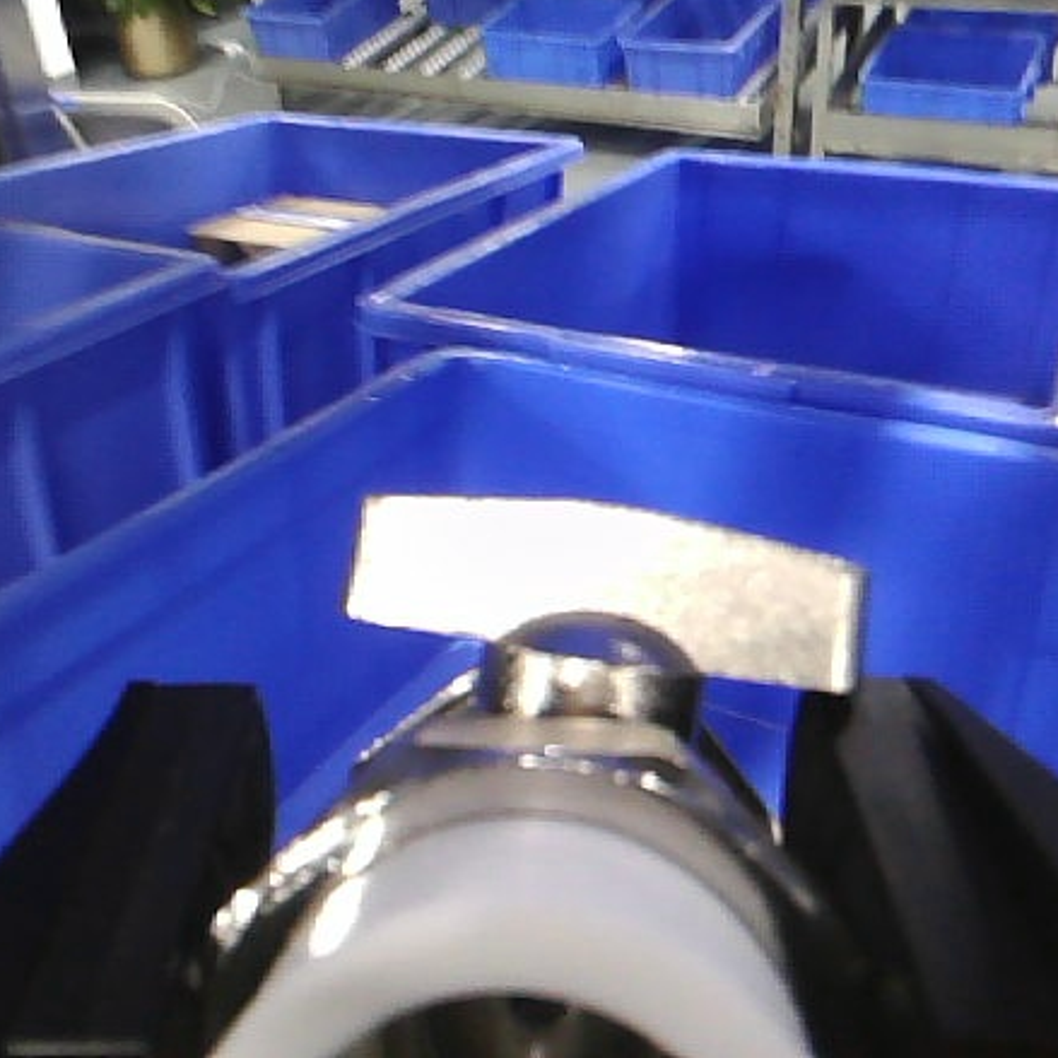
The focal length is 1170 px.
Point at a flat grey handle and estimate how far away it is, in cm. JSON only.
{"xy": [613, 589], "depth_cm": 10.2}
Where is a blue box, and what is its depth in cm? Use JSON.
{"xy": [1008, 625], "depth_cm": 49.1}
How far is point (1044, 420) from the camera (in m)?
0.467
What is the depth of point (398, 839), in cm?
9.1
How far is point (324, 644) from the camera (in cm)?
50.3
